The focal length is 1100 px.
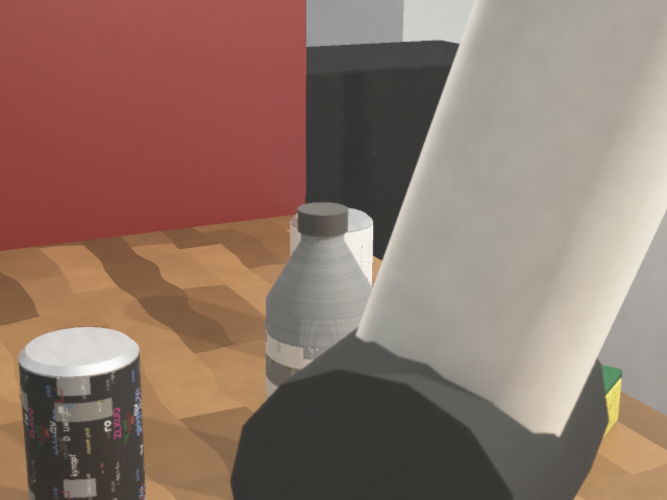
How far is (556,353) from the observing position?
33.8cm

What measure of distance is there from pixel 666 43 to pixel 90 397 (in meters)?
0.388

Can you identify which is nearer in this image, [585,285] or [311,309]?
[585,285]

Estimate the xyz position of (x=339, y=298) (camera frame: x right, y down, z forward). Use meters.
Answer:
(0.003, 0.028, 0.638)

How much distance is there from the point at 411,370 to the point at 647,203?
86 mm

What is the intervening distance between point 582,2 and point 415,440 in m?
0.136

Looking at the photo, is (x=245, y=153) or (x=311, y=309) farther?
(x=245, y=153)

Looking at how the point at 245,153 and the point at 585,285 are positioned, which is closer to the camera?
the point at 585,285

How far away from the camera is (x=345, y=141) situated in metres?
1.821

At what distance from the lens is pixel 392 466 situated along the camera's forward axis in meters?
0.340

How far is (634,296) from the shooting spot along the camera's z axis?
1.244 metres

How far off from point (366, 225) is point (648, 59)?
1.877 ft

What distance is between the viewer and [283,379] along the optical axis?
65.3 cm

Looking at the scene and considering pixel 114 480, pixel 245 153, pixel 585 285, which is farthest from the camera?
pixel 245 153

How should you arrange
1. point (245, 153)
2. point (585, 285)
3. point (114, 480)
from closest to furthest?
point (585, 285) → point (114, 480) → point (245, 153)

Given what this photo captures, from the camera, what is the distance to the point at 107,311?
1012 millimetres

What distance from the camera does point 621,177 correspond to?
31.2 centimetres

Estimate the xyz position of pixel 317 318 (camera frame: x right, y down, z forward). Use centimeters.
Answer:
(-0.9, 3.9, 63.4)

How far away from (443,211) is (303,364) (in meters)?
0.324

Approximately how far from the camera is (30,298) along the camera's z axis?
41.15 inches

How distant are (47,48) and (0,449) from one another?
1.768 ft

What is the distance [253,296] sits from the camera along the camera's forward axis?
105.9 centimetres

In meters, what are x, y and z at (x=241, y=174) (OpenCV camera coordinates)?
(-0.109, -0.089, 1.299)
